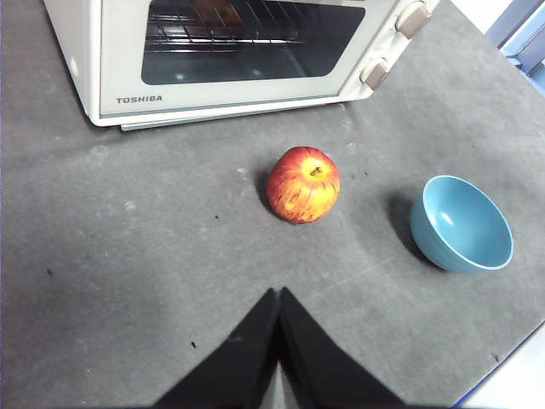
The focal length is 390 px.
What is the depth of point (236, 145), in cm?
44.2
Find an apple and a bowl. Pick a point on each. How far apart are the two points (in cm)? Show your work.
Apple: at (304, 184), depth ≈ 36.9 cm
Bowl: at (461, 223), depth ≈ 49.0 cm
Gap in the image plane ≈ 21.1 cm
Depth gap = 49.0 − 36.9 = 12.1 cm
Distance = √(gap in the image plane² + depth gap²) = √(21.1² + 12.1²) = 24.3 cm
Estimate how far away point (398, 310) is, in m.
0.402
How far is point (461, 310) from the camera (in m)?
0.435
